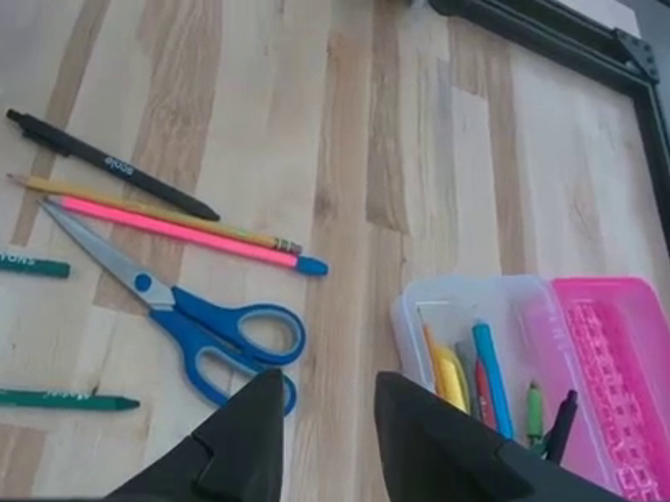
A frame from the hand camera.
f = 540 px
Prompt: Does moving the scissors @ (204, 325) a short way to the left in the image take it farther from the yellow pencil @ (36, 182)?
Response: no

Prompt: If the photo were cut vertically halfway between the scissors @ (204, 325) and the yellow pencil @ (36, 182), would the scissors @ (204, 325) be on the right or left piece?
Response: right

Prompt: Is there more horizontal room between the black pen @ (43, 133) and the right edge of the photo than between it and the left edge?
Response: yes

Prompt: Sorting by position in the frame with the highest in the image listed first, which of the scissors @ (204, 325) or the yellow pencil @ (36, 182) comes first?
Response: the yellow pencil

